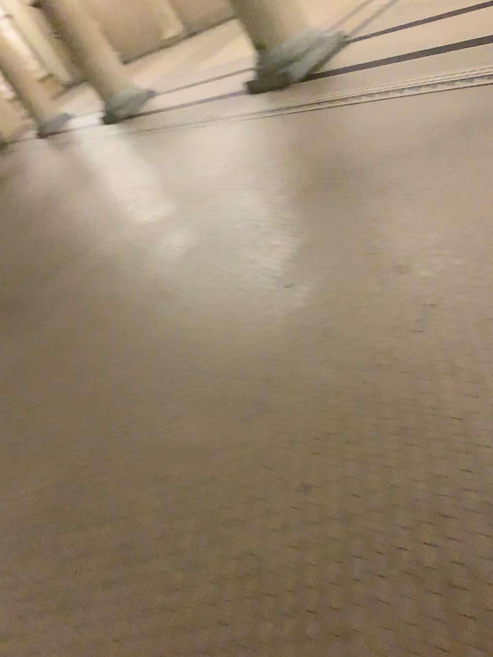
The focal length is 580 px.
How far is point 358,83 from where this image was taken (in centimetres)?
440

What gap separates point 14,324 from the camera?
413 centimetres

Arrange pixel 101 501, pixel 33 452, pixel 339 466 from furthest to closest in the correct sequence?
pixel 33 452
pixel 101 501
pixel 339 466

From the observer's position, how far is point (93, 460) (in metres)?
2.26

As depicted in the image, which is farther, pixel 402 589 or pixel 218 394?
pixel 218 394

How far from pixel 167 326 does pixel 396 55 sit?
300 cm

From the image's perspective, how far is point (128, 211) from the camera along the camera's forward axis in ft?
16.1

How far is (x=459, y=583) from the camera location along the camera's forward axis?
1.20 m

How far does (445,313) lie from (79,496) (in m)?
1.43

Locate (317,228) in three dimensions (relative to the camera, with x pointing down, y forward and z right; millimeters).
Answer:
(-487, 2812, 345)

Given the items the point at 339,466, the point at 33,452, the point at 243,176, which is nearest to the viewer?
the point at 339,466

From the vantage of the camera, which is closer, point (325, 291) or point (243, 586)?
point (243, 586)

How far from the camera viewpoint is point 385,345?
6.19 feet

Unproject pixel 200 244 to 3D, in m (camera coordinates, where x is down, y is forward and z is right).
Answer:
(-0.50, 3.49, -0.28)

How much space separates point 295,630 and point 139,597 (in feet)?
1.67

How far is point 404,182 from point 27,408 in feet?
7.04

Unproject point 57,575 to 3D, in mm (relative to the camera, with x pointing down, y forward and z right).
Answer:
(783, 1869, -599)

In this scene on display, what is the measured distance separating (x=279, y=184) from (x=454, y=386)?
225cm

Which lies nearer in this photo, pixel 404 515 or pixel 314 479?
pixel 404 515

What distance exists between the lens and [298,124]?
4.38 m

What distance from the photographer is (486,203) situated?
7.26 ft

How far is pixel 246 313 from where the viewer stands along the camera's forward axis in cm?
253

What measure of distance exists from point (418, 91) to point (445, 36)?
935 mm
